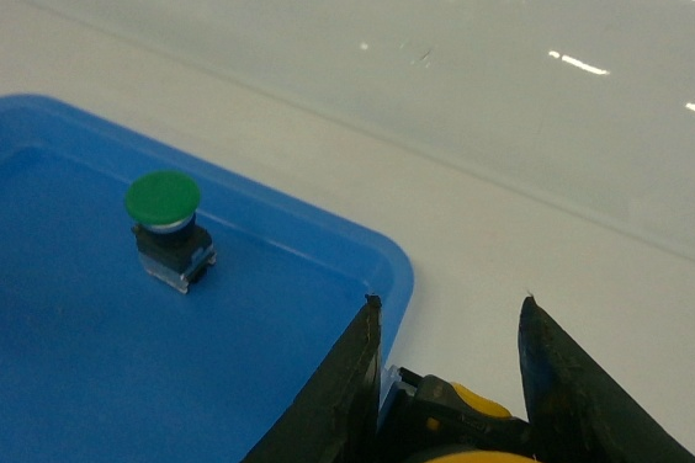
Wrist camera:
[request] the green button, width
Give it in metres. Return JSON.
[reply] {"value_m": 0.038}
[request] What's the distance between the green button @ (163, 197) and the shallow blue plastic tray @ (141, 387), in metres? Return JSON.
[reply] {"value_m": 0.107}
